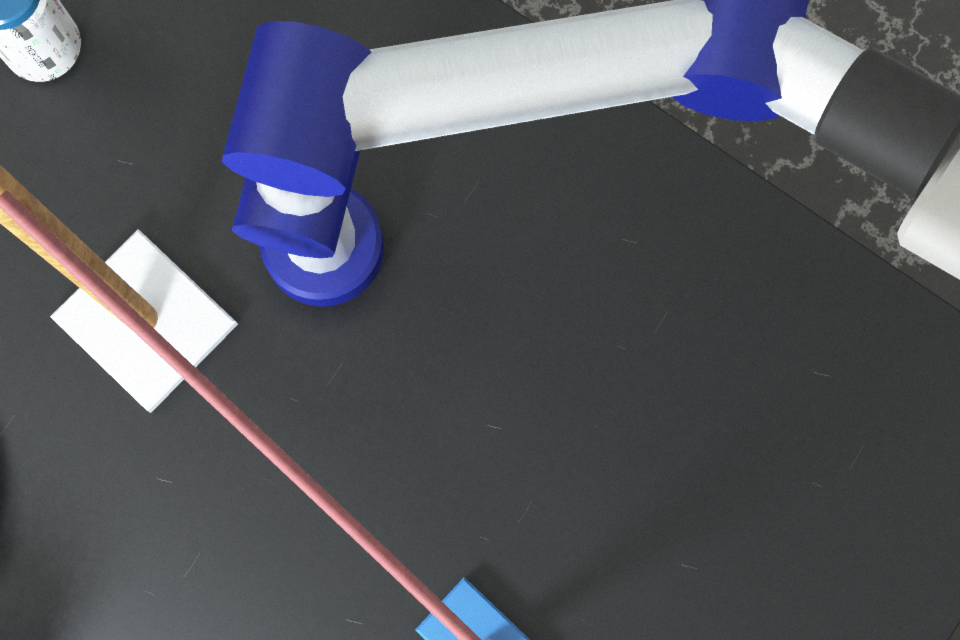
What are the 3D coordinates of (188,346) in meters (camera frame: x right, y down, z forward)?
(-0.227, 0.021, 1.225)

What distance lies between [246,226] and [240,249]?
0.209 metres

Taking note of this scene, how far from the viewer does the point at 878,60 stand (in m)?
0.898

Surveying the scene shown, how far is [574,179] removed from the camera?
1264 mm

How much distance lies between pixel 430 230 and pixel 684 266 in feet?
0.670

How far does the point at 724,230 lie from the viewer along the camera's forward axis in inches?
49.38

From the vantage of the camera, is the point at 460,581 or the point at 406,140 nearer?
the point at 406,140

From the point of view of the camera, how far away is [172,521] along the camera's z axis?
121.4 cm

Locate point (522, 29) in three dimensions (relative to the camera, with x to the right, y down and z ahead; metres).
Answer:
(0.024, -0.167, 0.906)

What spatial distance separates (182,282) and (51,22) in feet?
0.729

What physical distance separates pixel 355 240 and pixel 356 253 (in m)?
0.010

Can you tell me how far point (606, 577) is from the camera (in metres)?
1.203

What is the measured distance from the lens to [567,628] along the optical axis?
1196 millimetres

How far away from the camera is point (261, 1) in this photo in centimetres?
129.5

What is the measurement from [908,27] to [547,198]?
3.022 feet

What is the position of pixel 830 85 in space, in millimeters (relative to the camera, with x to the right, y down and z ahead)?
(200, -134, 899)

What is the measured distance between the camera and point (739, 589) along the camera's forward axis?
3.939ft

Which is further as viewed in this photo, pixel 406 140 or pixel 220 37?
pixel 220 37

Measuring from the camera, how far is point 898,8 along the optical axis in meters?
1.997

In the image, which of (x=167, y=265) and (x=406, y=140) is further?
(x=167, y=265)

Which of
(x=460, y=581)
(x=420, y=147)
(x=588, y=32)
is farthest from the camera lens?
(x=420, y=147)

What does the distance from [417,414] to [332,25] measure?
33.0 cm

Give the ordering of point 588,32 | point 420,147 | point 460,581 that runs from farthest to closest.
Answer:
1. point 420,147
2. point 460,581
3. point 588,32
